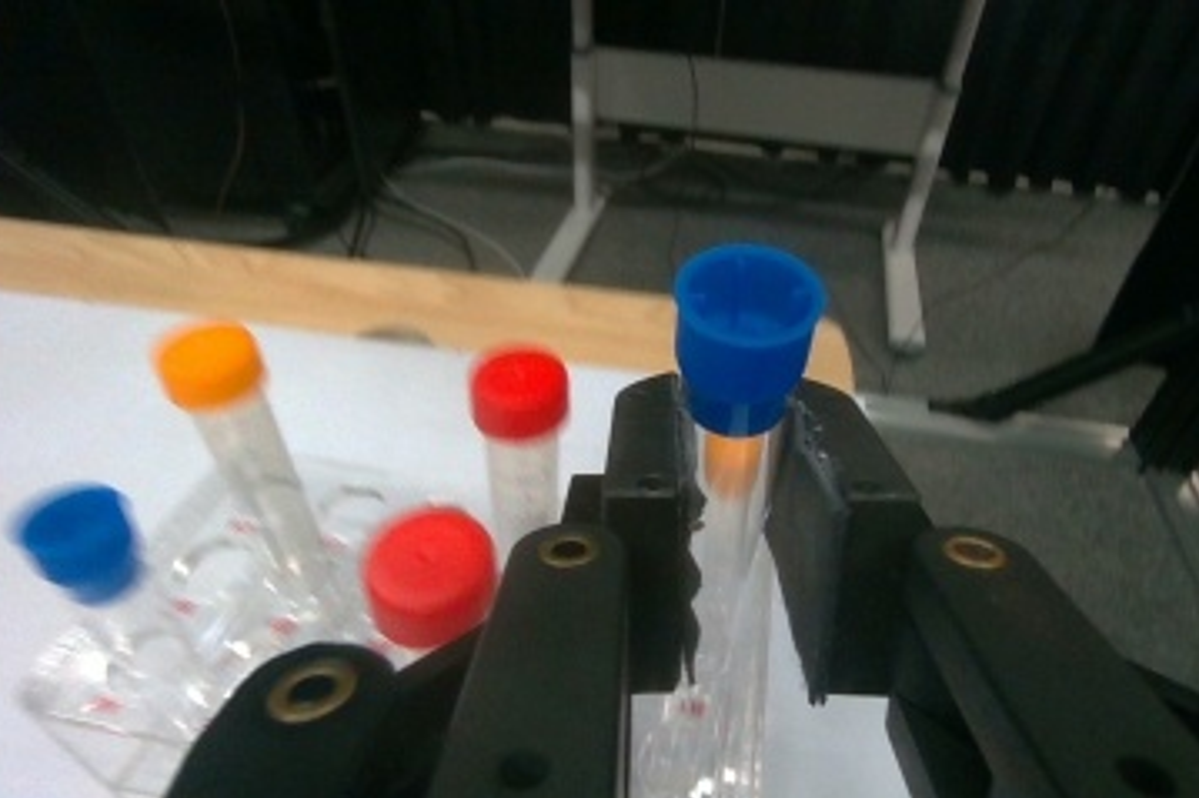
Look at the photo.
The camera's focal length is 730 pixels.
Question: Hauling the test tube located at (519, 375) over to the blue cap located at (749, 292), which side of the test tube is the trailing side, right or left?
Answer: left

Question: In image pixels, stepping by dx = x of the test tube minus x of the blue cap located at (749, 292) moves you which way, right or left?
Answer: left

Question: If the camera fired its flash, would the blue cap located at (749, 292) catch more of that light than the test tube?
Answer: yes

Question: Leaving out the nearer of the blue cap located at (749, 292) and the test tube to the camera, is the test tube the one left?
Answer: yes

